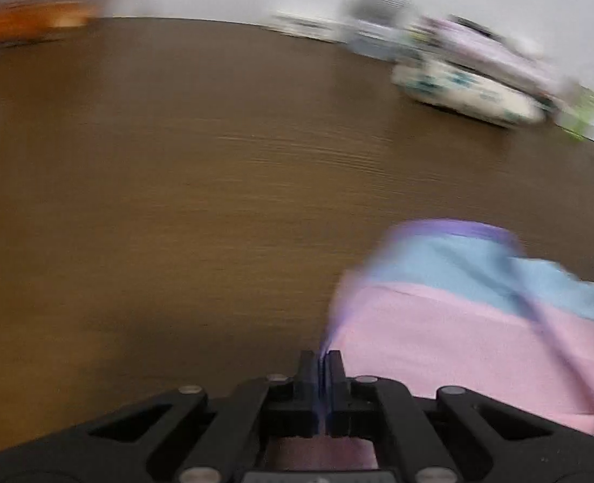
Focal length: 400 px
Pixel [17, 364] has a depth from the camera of 6 in.
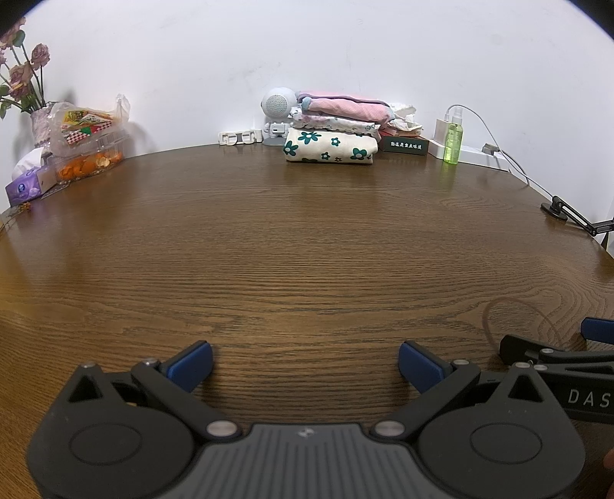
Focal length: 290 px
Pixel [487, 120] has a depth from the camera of 21 in.
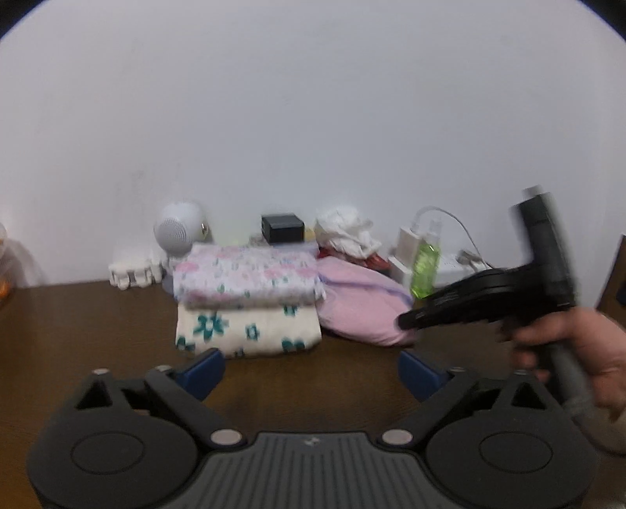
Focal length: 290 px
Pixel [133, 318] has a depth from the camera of 13 in.
